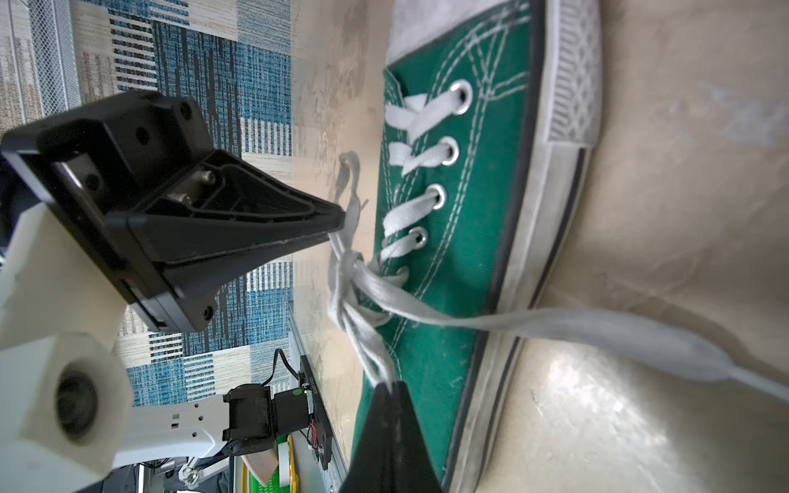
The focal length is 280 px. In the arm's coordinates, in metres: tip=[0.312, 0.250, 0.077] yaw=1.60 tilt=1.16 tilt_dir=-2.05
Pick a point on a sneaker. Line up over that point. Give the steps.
Sneaker: at (494, 72)
Spot straight below the gripper: (455, 381)
Error right in the image: about 0.024 m
Error up in the image: about 0.099 m
Image right, in the arm's axes = (cos(yaw), sin(yaw)) = (cos(1.60), sin(1.60)) = (-0.029, 1.000)
Image up, in the arm's axes = (-sin(yaw), cos(yaw)) = (-1.000, -0.029)
Move = error right * image right + error up * image up = 0.024 * (-0.029, 1.000) + 0.099 * (-1.000, -0.029) = (-0.100, 0.021) m
Target = tip + move = (0.312, 0.250) + (-0.100, 0.021) = (0.212, 0.271) m
Length of the move = sqrt((-0.100)^2 + 0.021^2) = 0.102 m
Already lined up (within 0.02 m)? 0.102 >= 0.02, so no
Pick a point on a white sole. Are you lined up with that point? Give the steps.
White sole: at (571, 86)
Spot straight below the gripper: (455, 381)
Error right in the image: about 0.038 m
Error up in the image: about 0.092 m
Image right, in the arm's axes = (cos(yaw), sin(yaw)) = (cos(1.60), sin(1.60)) = (-0.029, 1.000)
Image up, in the arm's axes = (-sin(yaw), cos(yaw)) = (-1.000, -0.029)
Move = error right * image right + error up * image up = 0.038 * (-0.029, 1.000) + 0.092 * (-1.000, -0.029) = (-0.093, 0.035) m
Target = tip + move = (0.312, 0.250) + (-0.093, 0.035) = (0.219, 0.285) m
Length of the move = sqrt((-0.093)^2 + 0.035^2) = 0.099 m
Lined up (within 0.02 m)? 0.099 >= 0.02, so no
